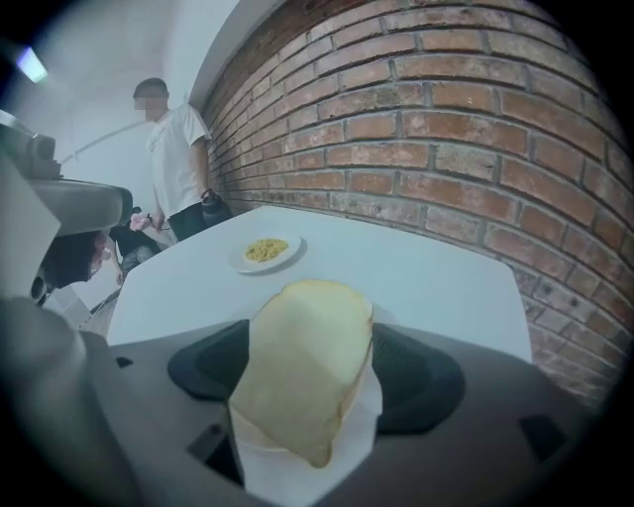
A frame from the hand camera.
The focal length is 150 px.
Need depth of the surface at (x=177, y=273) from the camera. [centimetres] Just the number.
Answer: 27.0
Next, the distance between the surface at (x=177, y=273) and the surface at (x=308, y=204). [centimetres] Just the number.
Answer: 40.7
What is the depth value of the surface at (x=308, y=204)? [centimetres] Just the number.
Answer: 46.8
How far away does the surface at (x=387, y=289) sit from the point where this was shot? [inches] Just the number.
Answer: 7.2
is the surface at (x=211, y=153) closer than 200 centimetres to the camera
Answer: yes
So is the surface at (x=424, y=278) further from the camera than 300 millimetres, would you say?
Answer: no
